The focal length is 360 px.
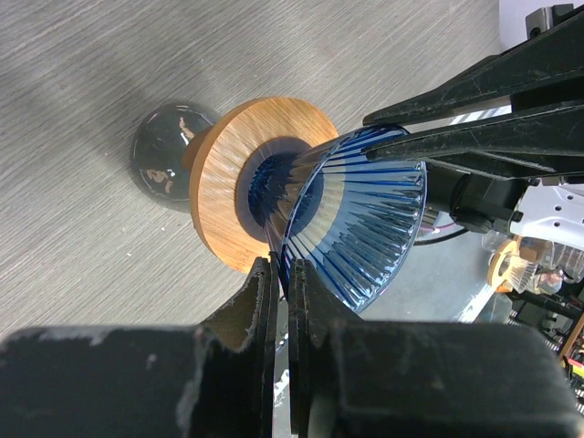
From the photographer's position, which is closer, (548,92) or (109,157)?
(548,92)

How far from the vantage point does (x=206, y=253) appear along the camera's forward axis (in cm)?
34.9

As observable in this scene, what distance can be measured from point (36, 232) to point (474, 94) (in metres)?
0.283

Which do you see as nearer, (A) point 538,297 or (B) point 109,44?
(B) point 109,44

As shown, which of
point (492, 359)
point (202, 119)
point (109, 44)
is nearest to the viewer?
point (492, 359)

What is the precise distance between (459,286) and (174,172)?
0.698 metres

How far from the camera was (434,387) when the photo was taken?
0.030 metres

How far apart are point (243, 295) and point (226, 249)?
92mm

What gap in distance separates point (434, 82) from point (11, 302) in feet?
1.759

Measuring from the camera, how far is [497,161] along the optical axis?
16.7 centimetres

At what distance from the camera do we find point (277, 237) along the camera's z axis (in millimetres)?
149

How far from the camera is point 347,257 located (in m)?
0.205

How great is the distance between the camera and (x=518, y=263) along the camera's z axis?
0.841 metres

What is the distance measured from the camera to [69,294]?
11.01 inches

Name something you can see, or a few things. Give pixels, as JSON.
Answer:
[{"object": "orange-brown wooden ring", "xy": [228, 173]}]

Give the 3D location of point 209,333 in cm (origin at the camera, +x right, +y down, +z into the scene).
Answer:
(-0.8, 1.0, 3.3)

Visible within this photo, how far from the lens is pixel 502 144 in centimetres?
12.6

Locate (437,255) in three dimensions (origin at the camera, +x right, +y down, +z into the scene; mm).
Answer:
(272, 66, 671)
